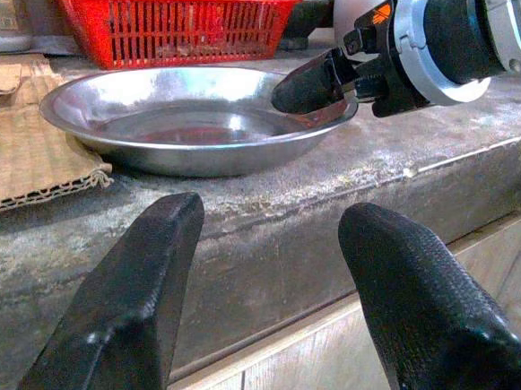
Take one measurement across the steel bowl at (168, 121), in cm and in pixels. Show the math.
Actual size ≈ 14.2 cm
Edge pixels: (48, 121), (344, 121)
Size in pixels = 344 − 48 = 296 px
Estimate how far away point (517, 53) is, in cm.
13.8
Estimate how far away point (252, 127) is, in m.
0.255
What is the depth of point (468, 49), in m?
0.153
